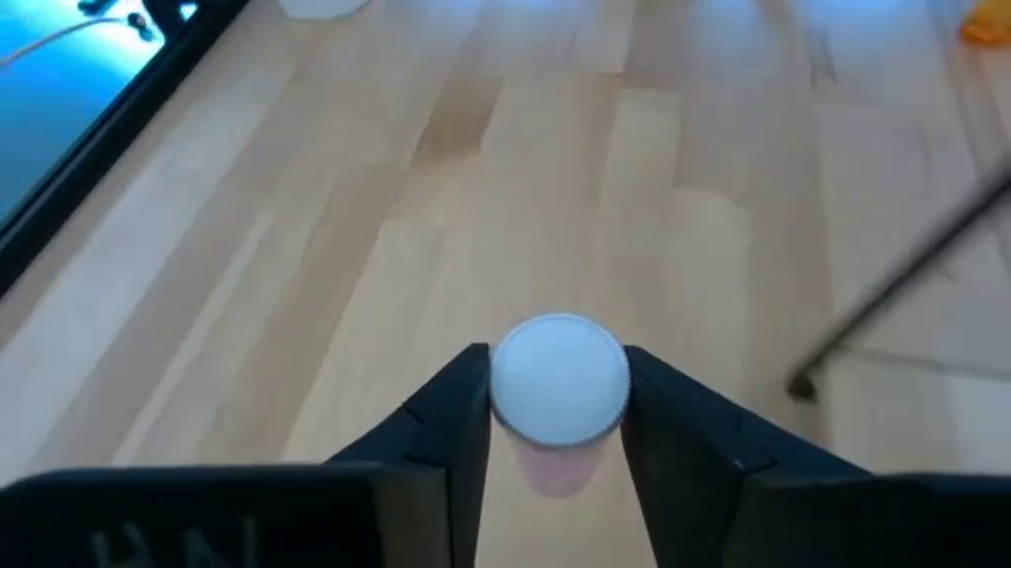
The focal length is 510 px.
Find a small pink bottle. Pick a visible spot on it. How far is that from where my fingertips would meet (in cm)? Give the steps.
Where the fingertips would meet: pixel (557, 378), depth ≈ 11.0 cm
Small pink bottle: pixel (559, 363), depth ≈ 9.8 cm
Ahead = object depth - fingertip depth = 9.8 - 11.0 = -1.2 cm
Right of the fingertips ≈ -0.1 cm
Down from the fingertips ≈ -0.5 cm
Straight-line distance = √(ahead² + right² + down²) = √((-1.2)² + (-0.1)² + (-0.5)²) = 1.3 cm
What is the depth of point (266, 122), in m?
0.418
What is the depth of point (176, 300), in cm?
33.2
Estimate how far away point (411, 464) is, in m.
0.060
